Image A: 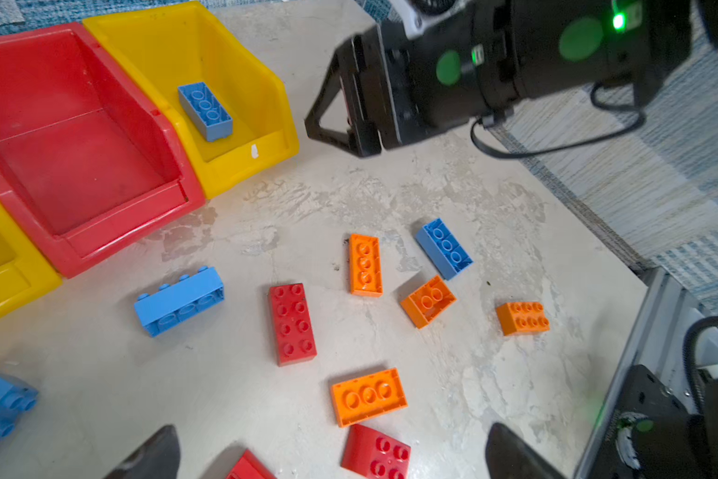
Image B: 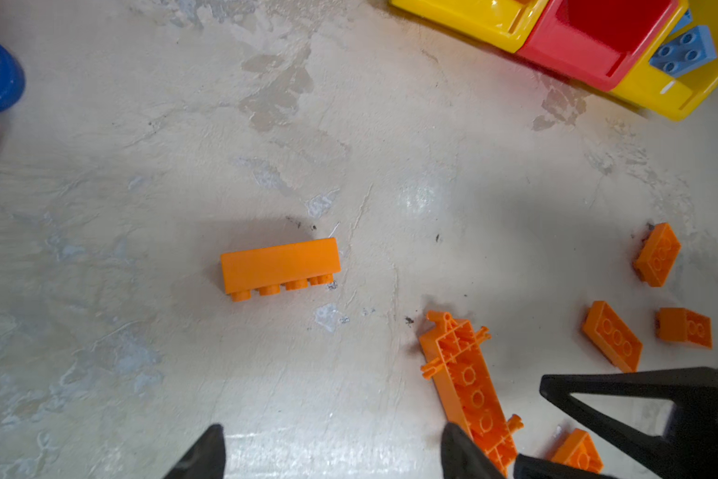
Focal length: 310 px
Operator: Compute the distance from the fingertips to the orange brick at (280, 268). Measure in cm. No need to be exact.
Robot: Roughly 9 centimeters
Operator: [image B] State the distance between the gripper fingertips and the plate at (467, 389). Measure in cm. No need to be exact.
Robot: Roughly 15 centimeters
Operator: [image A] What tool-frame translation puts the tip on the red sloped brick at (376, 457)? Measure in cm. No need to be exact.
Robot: 3 centimeters right, 15 centimeters down, 9 centimeters forward
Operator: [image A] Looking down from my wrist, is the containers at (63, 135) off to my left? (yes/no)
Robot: Yes
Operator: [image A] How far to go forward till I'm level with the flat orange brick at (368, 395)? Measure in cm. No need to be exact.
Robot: Roughly 13 centimeters
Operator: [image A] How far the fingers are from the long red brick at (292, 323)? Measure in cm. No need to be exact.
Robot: Roughly 18 centimeters
